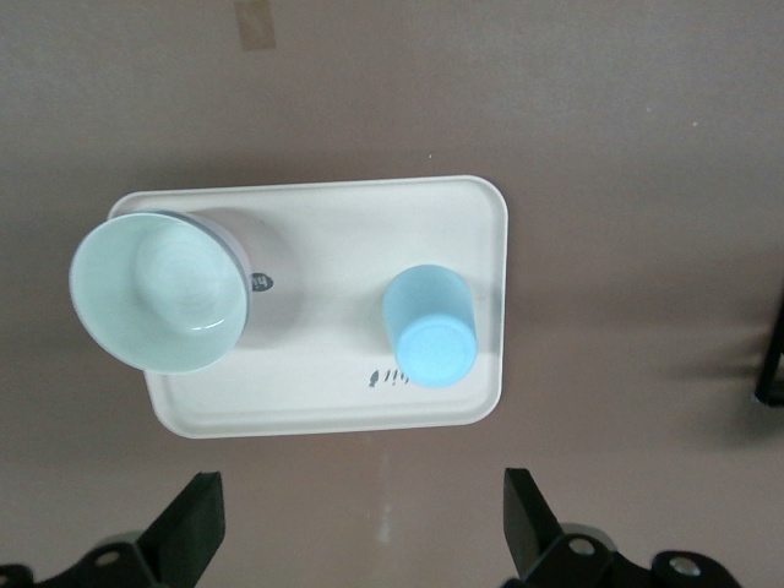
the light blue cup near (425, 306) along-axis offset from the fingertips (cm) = 16.7
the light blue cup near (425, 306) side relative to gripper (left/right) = right
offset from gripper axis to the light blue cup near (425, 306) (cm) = right by 3.1, up by 4.3
